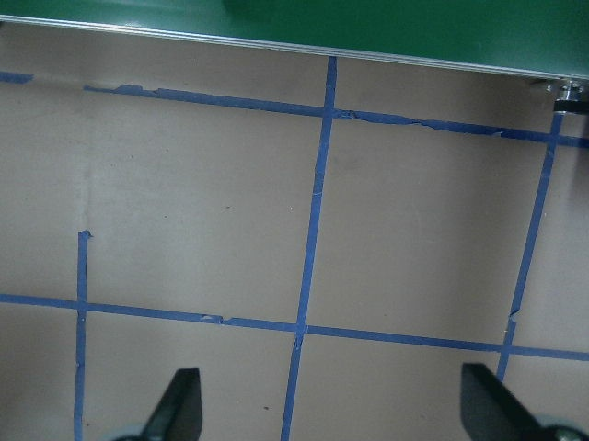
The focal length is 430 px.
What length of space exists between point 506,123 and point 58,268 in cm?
50.4

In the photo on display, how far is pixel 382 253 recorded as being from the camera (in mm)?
469

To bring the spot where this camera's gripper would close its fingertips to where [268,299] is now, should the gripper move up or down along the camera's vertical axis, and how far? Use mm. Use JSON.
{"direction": "down", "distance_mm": 30}

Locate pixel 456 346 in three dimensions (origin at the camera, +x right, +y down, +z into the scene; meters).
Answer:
(0.183, 0.145, 0.491)

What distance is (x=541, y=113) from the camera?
17.36 inches

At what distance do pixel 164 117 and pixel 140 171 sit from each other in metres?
0.062

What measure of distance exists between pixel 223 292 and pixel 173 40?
26.7 cm

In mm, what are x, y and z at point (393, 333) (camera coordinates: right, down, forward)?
(110, 129, 488)

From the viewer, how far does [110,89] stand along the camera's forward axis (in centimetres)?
43.4

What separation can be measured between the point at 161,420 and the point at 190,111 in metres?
0.373

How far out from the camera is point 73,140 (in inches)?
17.45

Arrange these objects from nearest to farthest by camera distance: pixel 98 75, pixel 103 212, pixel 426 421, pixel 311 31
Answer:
pixel 311 31 < pixel 98 75 < pixel 103 212 < pixel 426 421

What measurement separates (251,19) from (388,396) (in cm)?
42.8

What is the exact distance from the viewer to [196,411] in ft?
0.456

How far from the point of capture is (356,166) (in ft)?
1.480

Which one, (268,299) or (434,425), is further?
(434,425)

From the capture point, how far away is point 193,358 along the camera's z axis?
1.613 ft

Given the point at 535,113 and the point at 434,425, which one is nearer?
the point at 535,113

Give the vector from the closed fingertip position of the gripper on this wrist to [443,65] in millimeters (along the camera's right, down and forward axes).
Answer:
(113, -190, 204)

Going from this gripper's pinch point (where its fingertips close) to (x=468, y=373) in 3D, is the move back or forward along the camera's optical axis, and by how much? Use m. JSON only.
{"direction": "back", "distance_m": 0.022}

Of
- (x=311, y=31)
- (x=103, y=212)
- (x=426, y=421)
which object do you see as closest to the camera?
(x=311, y=31)

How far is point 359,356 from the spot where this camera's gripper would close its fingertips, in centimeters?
35.2

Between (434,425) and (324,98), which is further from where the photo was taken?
(434,425)

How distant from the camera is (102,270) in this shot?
471 millimetres

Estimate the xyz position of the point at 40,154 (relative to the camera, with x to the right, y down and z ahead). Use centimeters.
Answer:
(-26.8, -6.9, 44.6)

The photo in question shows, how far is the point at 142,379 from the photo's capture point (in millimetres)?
496

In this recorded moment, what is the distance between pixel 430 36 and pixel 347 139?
126 mm
